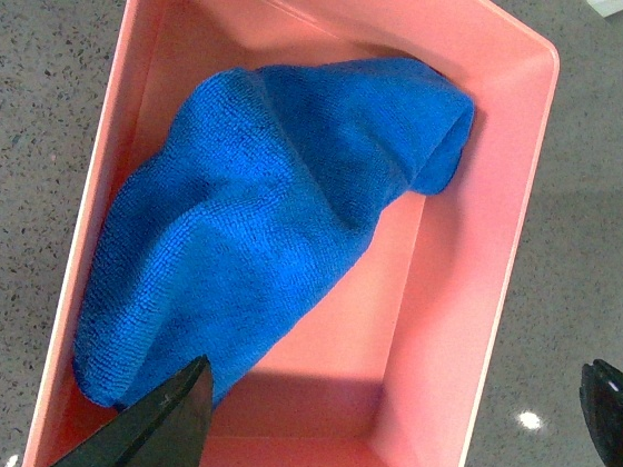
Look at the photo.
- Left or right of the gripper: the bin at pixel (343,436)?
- Left
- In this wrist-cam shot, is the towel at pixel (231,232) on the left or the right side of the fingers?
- Left
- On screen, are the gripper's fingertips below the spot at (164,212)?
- Yes
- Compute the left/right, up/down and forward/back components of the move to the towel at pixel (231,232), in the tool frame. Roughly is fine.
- Left 68 millimetres, down 22 millimetres and forward 122 millimetres
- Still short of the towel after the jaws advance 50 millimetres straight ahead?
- Yes
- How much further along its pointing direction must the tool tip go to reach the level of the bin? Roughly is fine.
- Approx. 166 millimetres
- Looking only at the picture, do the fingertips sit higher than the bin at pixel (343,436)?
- Yes
